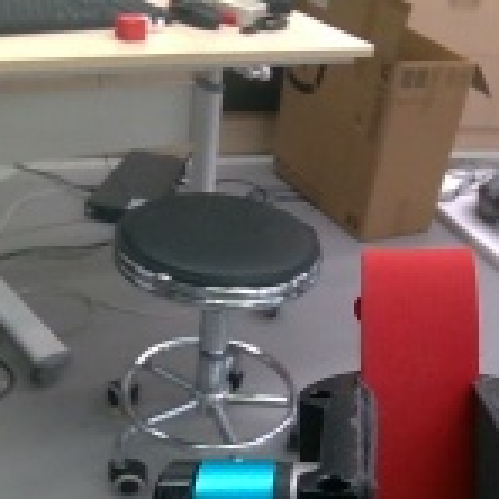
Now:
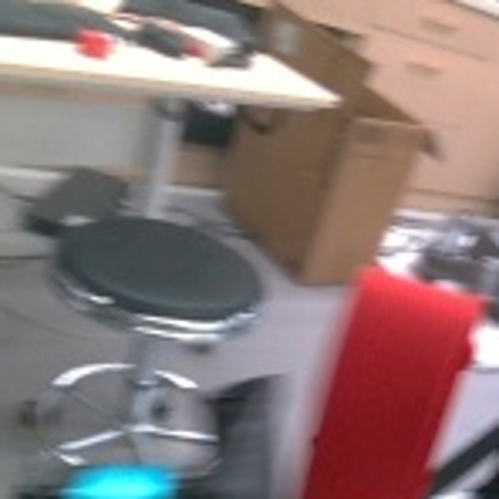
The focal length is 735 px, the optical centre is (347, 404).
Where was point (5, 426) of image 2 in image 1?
[94, 407]
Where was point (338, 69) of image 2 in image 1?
[375, 14]
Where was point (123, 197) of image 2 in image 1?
[179, 174]
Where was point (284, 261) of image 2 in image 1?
[342, 218]
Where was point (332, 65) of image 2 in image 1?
[368, 12]
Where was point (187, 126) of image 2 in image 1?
[233, 95]
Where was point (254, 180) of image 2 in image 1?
[305, 140]
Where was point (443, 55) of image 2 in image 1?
out of view
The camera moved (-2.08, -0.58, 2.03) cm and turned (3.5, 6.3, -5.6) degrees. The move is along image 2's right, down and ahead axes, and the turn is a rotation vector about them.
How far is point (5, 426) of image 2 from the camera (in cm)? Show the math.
Same point in image 1: (94, 407)
Lens distortion: small
With the camera's turn undone = (94, 407) rotated by (-3.5, -6.3, 5.6) degrees = (-2, 423)
Shift in x = -2 − 5 = -7 px, too small to triangulate
Depth ≈ 136.3 cm
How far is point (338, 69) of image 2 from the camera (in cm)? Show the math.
Same point in image 1: (375, 14)
Lens distortion: small
With the camera's turn undone = (375, 14) rotated by (-3.5, -6.3, 5.6) degrees = (329, 71)
Shift in x = 329 − 338 = -9 px, too small to triangulate
Depth ≈ 207.6 cm
